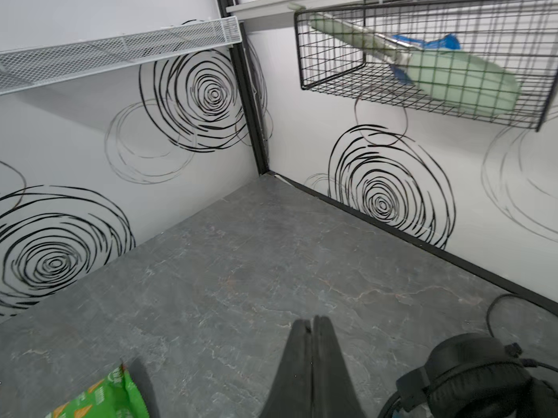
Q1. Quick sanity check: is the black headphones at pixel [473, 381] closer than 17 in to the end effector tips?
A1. yes

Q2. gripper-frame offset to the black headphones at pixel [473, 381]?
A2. 6.2 in to the right, 7.3 in down and 3.2 in forward

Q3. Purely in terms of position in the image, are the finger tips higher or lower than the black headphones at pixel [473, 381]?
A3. higher

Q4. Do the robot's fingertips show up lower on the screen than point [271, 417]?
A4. no

